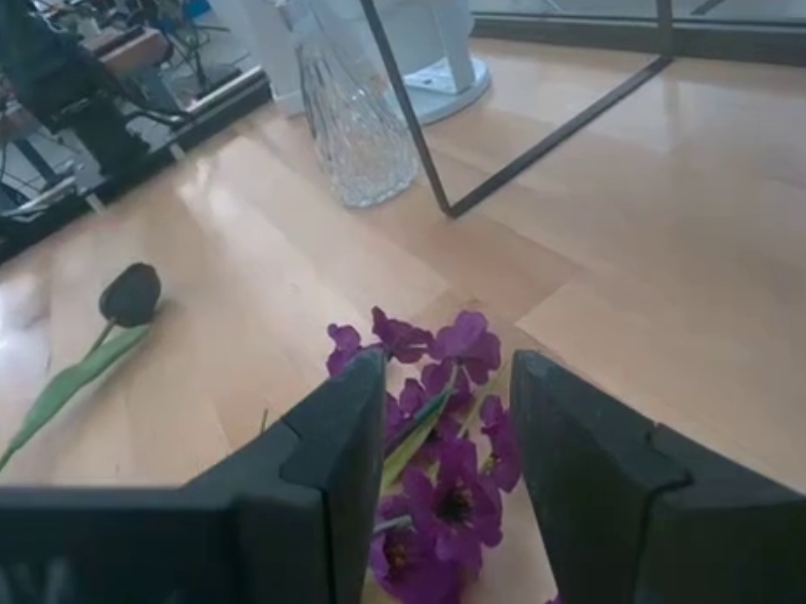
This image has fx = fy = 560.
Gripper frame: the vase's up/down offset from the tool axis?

up by 1.7 centimeters

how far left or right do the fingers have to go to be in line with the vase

left by 3.5 centimeters

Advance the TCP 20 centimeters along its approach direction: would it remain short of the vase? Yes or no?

yes

